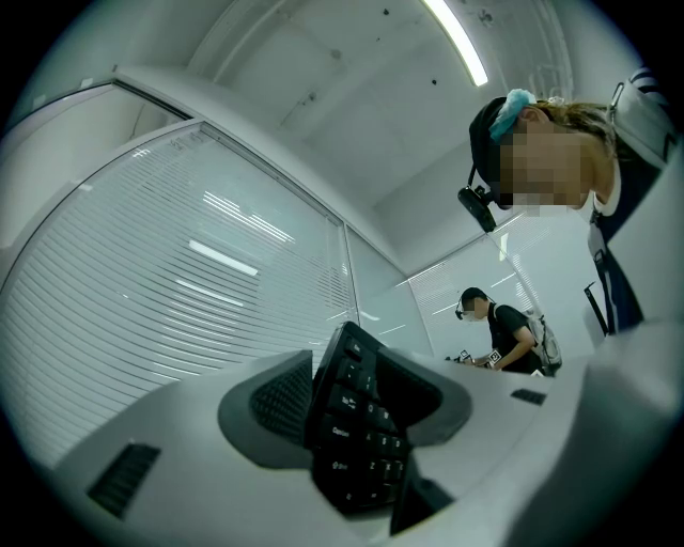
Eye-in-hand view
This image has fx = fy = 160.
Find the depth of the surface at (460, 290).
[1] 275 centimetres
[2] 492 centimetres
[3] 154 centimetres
3
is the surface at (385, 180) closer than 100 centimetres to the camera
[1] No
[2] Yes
1
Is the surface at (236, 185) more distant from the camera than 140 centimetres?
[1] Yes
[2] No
2
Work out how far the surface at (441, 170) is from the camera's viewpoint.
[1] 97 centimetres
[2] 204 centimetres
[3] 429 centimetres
2
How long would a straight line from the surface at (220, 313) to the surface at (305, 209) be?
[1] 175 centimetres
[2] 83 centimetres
2
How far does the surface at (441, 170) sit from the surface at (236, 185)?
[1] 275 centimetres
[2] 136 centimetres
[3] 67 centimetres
1
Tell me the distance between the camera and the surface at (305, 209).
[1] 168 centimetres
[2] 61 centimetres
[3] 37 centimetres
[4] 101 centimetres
4
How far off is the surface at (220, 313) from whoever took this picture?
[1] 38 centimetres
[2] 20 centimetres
1
